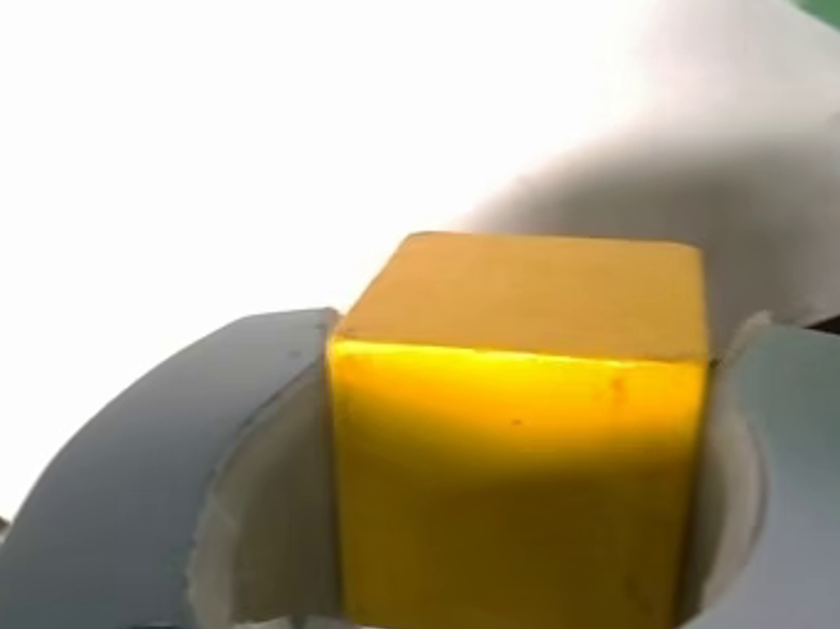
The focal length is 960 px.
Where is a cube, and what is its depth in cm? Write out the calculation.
Pixel: (521, 438)
Endpoints: (332, 434), (697, 456)
Apparent size = sqrt((697 - 332)^2 + (456 - 434)^2) = 366 px
True size: about 3.9 cm
Depth = focal length * true size / apparent size = 960 * 3.9 / 366 = 10.2 cm
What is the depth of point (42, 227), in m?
0.236
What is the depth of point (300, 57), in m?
0.202
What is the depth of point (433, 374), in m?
0.101
